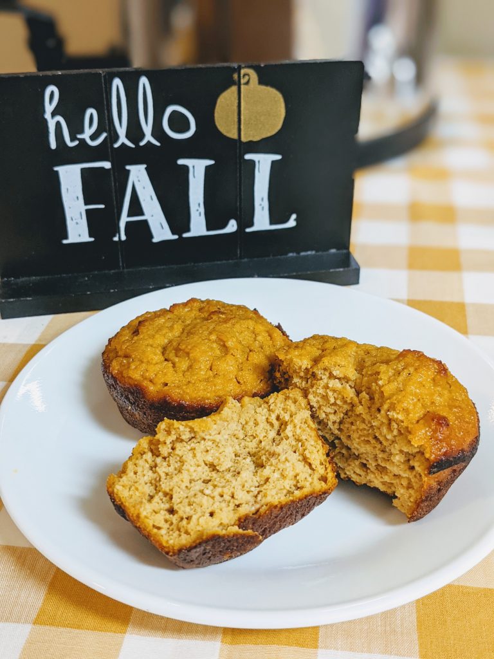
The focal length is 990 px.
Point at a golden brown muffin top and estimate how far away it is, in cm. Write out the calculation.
Position in the image: (393, 388)
Edges: (292, 342), (478, 430)
Span in the image = sqrt((478 - 292)**2 + (430 - 342)**2) = 206 px
Physical span ~ 6.6 cm
Depth = focal length * physical span / span in the image = 990 * 6.6 / 206 = 31.7 cm
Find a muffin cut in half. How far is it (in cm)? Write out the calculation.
Position in the image: (225, 477)
Edges: (125, 517), (324, 442)
Span in the image = sqrt((324 - 125)**2 + (517 - 442)**2) = 213 px
Physical span ~ 6.6 cm
Depth = focal length * physical span / span in the image = 990 * 6.6 / 213 = 30.7 cm
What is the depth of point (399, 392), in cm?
31.2
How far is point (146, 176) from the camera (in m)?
0.40
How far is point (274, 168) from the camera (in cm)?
41.5
